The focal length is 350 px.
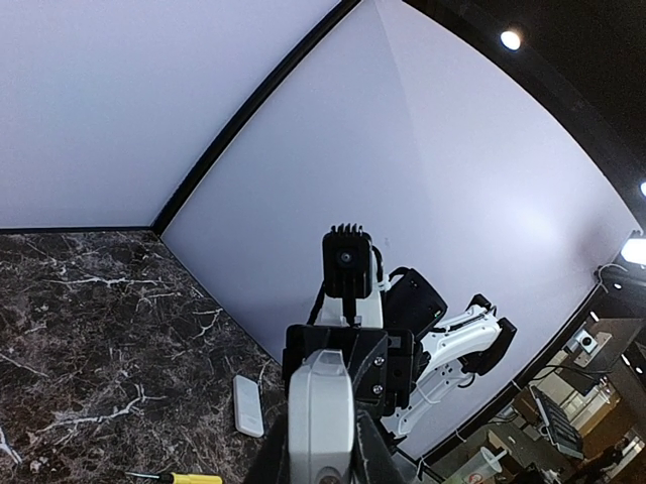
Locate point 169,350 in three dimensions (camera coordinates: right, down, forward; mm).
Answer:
(-265, 196, 576)

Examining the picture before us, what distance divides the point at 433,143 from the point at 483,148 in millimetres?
128

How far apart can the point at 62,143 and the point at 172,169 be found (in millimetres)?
361

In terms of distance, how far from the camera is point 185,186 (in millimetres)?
915

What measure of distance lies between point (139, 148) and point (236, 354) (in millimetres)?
497

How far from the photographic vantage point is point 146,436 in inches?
15.46

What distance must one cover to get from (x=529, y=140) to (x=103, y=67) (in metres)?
0.93

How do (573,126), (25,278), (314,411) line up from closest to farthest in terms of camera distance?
(314,411) < (25,278) < (573,126)

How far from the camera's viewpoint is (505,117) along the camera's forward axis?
28.97 inches

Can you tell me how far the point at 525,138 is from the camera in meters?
0.73

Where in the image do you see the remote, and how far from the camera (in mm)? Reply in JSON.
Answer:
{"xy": [321, 418], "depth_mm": 73}

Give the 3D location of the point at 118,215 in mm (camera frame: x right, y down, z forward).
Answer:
(-481, -69, 759)

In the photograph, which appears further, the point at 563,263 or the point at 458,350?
the point at 563,263

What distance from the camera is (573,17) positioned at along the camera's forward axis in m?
1.48

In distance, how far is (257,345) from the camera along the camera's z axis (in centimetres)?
82.7

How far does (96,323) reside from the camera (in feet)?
1.60

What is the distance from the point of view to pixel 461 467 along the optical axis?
73.6 cm

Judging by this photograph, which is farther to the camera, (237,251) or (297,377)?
(237,251)
